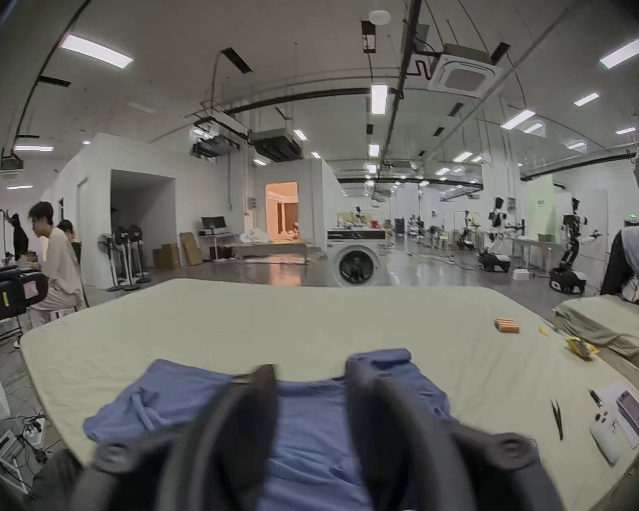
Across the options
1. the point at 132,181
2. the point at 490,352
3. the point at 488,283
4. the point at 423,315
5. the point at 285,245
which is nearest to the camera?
the point at 490,352

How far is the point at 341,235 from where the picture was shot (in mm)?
2222

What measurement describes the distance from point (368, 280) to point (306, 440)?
2.045 meters

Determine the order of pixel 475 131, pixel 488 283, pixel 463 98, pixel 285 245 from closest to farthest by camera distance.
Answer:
pixel 285 245 < pixel 488 283 < pixel 463 98 < pixel 475 131

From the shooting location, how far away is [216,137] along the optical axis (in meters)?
5.501

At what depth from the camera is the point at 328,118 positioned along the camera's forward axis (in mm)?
7884

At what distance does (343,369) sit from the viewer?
0.476m

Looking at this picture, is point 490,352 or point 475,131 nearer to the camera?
point 490,352

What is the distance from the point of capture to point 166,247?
16.185 feet

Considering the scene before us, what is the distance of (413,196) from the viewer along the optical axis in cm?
789.9

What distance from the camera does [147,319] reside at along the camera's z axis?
705mm

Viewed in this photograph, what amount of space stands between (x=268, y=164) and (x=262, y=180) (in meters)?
0.610

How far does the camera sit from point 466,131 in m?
6.460

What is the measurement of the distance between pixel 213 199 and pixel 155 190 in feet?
5.996

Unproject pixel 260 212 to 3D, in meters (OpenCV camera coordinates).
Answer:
(-1.974, -1.454, 7.456)

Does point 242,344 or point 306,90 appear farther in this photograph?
point 306,90

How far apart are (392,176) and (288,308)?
858.9cm

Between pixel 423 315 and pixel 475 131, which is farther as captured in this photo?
pixel 475 131

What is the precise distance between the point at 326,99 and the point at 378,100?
3768mm

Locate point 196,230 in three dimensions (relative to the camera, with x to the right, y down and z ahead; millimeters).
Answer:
(-3443, -734, 5746)

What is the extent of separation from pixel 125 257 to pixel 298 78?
633.2 centimetres

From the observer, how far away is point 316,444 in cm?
26.9

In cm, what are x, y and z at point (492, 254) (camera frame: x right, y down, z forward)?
(353.8, -6.0, 380.6)
